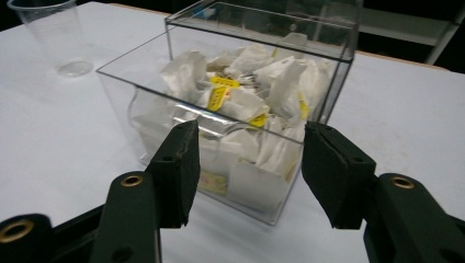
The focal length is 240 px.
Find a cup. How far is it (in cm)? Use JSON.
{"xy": [52, 33], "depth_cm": 29.2}
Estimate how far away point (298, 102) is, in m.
0.193
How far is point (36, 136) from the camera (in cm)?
25.5
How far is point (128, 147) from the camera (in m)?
0.247
